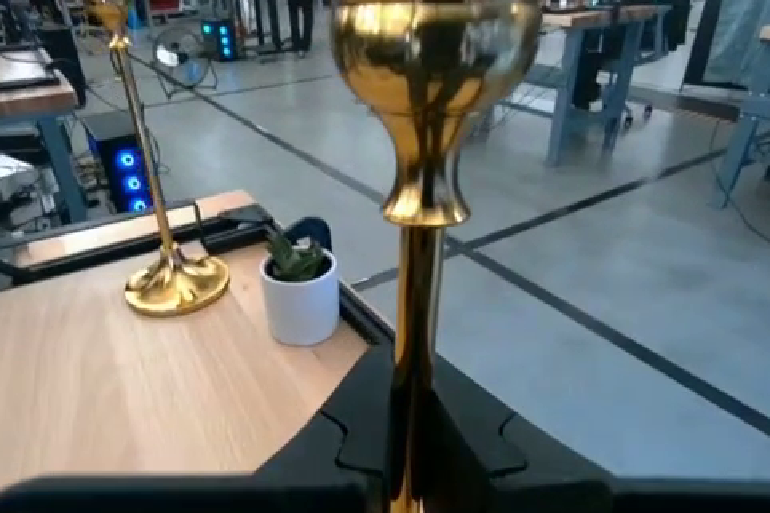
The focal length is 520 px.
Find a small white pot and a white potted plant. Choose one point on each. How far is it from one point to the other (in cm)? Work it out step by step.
Small white pot: at (302, 302), depth ≈ 48.8 cm
White potted plant: at (299, 267), depth ≈ 49.5 cm
Gap in the image plane ≈ 3.3 cm
Depth gap = 49.5 - 48.8 = 0.7 cm
Total distance = √(gap in the image plane² + depth gap²) = √(3.3² + 0.7²) = 3.4 cm
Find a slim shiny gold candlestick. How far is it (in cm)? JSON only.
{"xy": [433, 53], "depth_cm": 6.7}
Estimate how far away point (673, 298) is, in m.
2.019
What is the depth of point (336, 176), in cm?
318.5
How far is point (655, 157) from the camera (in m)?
3.256
